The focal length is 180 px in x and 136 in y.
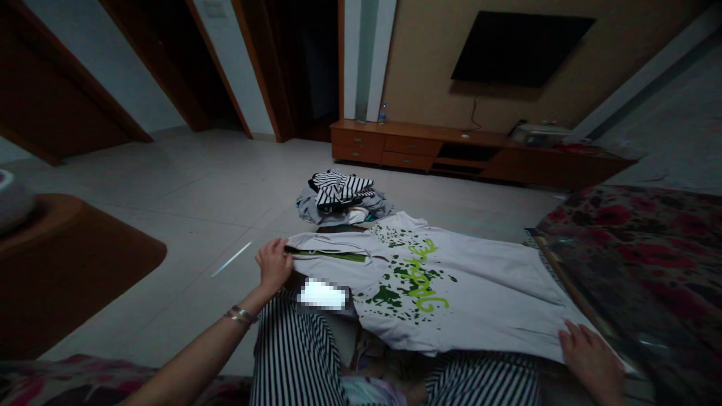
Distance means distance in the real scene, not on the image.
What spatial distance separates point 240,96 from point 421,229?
2620 millimetres

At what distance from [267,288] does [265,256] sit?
0.090 m

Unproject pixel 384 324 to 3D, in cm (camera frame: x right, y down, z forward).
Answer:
(4.5, 33.8, 38.8)

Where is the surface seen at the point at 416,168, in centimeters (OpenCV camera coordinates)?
(54.6, -55.7, 183.9)

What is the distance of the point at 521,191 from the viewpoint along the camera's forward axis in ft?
5.681

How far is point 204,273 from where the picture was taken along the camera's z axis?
0.842m

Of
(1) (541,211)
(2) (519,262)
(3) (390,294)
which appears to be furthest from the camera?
(1) (541,211)

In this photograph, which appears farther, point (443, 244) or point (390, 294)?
point (443, 244)

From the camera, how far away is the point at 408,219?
2.224 ft

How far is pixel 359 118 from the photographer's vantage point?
1.812m

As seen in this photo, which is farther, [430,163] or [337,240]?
[430,163]

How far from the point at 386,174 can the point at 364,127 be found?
0.654 metres

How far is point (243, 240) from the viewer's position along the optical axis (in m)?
1.014

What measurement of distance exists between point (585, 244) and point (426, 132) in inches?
60.54

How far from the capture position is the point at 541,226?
1.161 metres

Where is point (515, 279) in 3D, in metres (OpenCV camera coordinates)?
(0.430, 0.266, 0.497)

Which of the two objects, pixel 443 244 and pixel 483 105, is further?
pixel 483 105

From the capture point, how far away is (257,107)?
1.980 meters

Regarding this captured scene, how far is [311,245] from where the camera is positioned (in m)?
0.536

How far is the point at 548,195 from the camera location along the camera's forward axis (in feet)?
5.673

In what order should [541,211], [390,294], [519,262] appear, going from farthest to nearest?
[541,211] → [519,262] → [390,294]

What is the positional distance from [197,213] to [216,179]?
62.7 cm

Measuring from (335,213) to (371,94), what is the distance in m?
1.779
